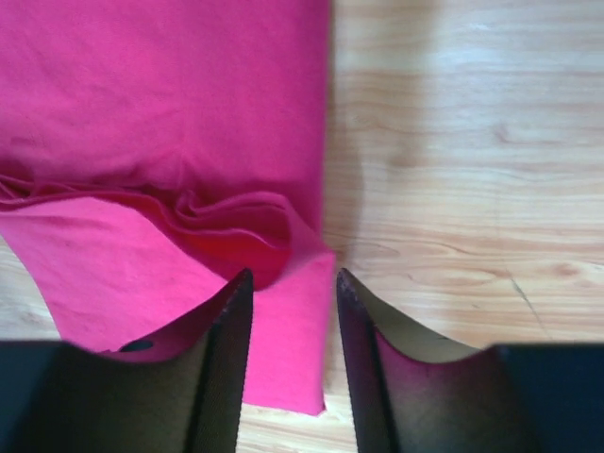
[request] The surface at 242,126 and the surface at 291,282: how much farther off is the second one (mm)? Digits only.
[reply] 49
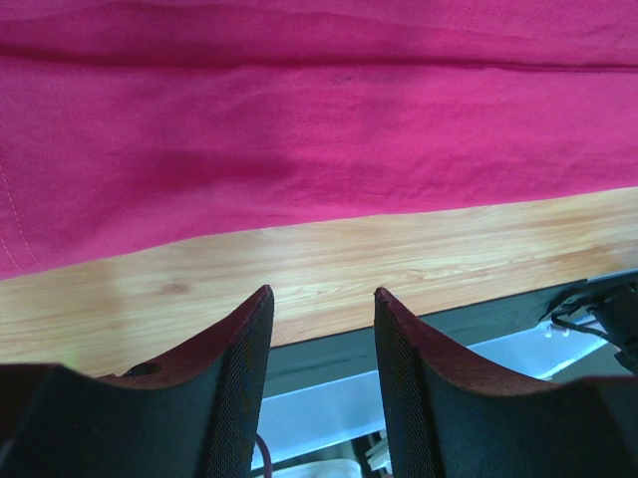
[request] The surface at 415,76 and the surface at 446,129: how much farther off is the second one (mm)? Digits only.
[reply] 29
